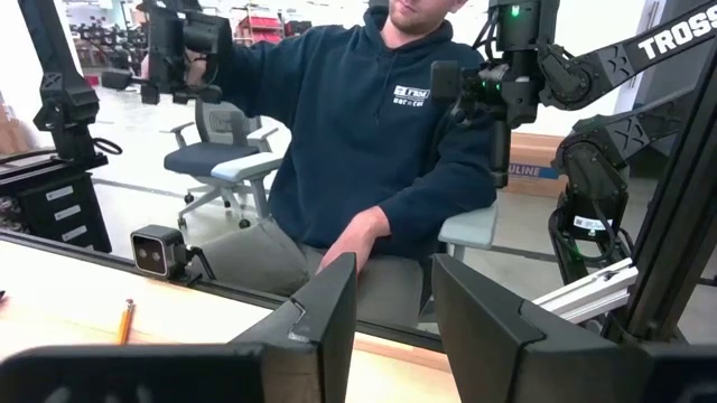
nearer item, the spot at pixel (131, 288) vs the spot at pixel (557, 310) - The spot at pixel (557, 310).
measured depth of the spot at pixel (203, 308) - 392 mm.
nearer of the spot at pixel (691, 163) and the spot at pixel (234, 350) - The spot at pixel (234, 350).
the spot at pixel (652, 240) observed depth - 239 mm.
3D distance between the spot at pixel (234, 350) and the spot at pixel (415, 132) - 566 mm.
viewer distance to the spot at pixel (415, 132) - 578 mm.
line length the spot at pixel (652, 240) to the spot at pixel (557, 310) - 77 mm.
